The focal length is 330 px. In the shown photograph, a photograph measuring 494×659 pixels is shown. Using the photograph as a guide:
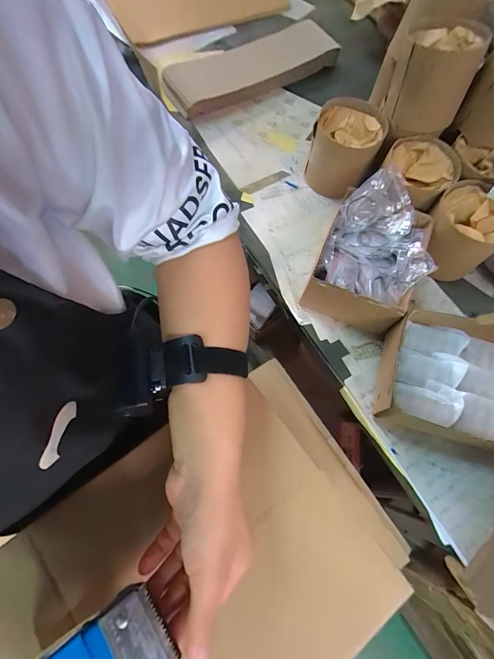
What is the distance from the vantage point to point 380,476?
765 millimetres

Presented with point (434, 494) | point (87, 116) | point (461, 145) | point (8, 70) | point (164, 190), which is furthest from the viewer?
point (461, 145)

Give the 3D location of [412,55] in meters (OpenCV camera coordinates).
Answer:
(0.242, -0.401, 0.478)

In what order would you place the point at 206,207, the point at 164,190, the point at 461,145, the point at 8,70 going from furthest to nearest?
the point at 461,145 > the point at 206,207 > the point at 164,190 > the point at 8,70

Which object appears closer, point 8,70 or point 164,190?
point 8,70

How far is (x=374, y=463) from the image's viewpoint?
0.778 metres

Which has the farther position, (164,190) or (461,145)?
(461,145)

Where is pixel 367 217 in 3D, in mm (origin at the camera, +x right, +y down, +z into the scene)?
(187, -174, 506)

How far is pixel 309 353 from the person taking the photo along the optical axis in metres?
0.915

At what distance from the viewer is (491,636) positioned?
0.482 metres

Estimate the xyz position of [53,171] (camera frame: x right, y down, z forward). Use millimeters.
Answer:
(-102, -83, 172)

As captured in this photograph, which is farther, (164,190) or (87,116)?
(164,190)

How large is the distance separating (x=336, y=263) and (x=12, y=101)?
0.435m

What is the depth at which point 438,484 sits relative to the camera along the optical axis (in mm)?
464

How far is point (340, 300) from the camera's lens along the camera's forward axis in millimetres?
486

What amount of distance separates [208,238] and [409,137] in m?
0.496

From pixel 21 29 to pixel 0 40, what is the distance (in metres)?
0.010

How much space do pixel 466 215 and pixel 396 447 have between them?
39.5 cm

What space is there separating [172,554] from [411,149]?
0.659 meters

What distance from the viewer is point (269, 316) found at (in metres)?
0.925

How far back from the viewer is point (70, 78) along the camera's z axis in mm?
153

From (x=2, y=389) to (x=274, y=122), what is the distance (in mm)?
748

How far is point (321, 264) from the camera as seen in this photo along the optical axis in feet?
1.660
